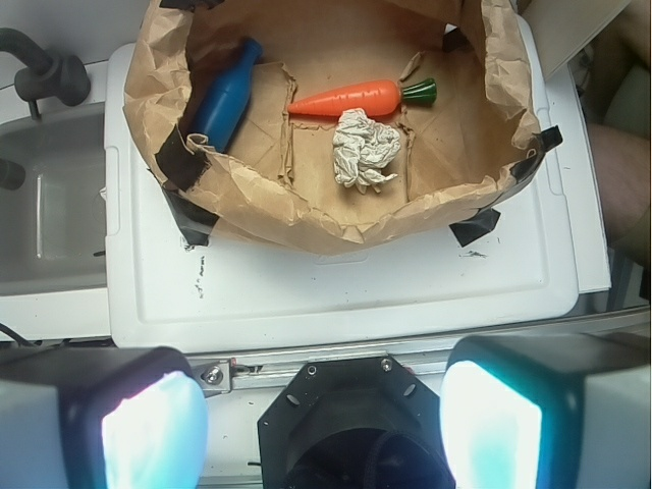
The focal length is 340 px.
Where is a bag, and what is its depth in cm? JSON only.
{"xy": [307, 218], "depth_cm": 16.3}
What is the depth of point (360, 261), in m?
0.288
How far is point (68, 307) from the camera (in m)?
0.305
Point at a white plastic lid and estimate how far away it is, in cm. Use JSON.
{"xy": [336, 280], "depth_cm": 28.7}
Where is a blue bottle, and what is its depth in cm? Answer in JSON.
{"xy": [225, 97], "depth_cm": 27.5}
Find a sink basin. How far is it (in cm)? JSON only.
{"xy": [46, 204], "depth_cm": 32.3}
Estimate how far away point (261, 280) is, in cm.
29.1
